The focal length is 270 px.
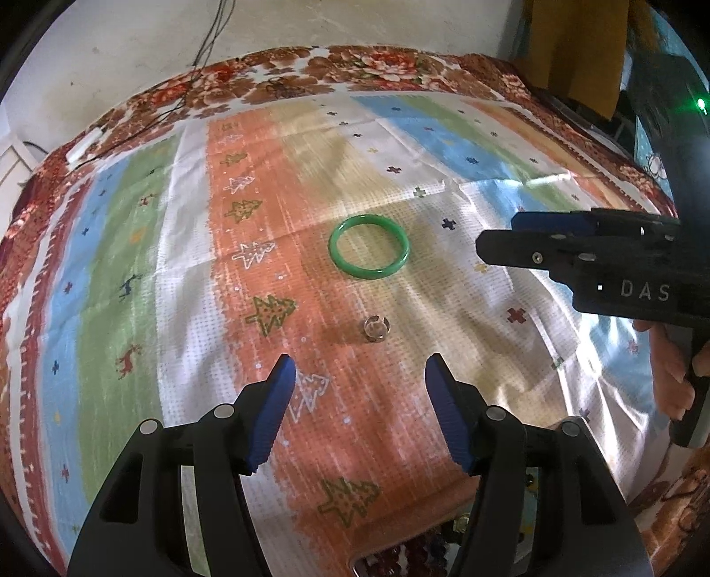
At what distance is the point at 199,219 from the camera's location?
0.258m

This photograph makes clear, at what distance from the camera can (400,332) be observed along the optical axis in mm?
203

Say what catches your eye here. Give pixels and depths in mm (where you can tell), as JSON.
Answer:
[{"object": "green bangle", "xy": [368, 247]}, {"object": "colourful striped cloth", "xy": [266, 199], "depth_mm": 278}, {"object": "small clear ring", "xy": [375, 328]}]

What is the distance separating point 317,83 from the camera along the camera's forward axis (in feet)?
1.796

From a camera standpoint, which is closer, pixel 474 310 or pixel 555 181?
pixel 474 310

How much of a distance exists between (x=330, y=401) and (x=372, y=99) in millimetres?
599

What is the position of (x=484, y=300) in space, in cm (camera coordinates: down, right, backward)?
(0.6, 11.0, -22.2)

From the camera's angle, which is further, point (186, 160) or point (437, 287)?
point (186, 160)

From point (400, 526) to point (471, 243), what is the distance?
9.88 inches

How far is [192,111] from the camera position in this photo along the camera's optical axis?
455mm

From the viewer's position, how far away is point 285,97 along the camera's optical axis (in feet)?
1.608

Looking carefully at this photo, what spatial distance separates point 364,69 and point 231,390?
85.9cm

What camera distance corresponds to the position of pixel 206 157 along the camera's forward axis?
1.086 feet

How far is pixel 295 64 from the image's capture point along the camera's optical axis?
1.876 feet

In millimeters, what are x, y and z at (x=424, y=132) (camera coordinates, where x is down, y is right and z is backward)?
(-277, 112, -401)

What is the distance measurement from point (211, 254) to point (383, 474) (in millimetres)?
235

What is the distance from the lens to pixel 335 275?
229 mm

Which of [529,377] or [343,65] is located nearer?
[529,377]
